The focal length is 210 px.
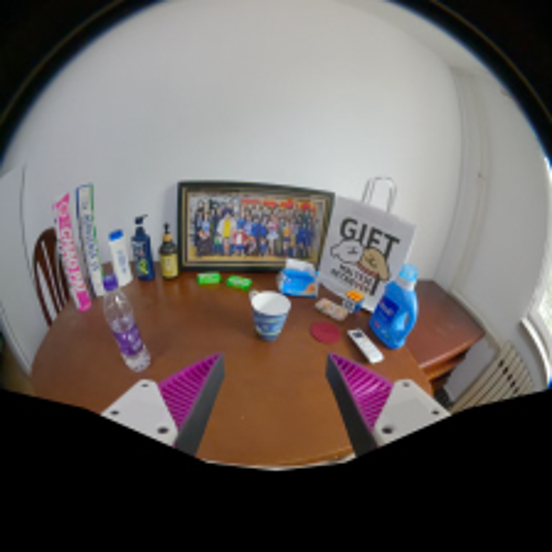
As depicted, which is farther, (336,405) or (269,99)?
(269,99)

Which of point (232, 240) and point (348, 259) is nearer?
point (348, 259)

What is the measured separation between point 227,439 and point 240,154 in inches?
33.57

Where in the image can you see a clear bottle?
(126, 326)

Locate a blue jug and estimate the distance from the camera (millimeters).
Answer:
[393,306], 541 millimeters

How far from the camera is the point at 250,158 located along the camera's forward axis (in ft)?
2.356

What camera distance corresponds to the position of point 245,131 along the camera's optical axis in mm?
661

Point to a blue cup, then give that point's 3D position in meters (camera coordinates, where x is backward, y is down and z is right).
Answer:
(267, 314), at (-0.475, 0.088, -0.022)

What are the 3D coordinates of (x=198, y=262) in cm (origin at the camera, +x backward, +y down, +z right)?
(-79.6, -4.8, -30.6)

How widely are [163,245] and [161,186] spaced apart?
24.6 centimetres

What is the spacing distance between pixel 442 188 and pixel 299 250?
3.238 ft

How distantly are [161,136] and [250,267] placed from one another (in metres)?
0.640

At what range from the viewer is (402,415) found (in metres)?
0.063

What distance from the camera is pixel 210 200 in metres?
0.733

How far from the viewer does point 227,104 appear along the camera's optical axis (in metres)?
0.588

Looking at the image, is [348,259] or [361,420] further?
[348,259]

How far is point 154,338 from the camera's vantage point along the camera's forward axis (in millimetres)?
478

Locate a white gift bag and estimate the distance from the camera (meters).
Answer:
(368,252), 0.656 meters

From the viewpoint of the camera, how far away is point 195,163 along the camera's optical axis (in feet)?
2.243

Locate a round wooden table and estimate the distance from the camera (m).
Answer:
[247,370], 0.454 m

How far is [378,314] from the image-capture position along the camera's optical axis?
60.0cm

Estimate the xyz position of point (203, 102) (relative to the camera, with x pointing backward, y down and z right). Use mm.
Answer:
(-560, -639, -274)
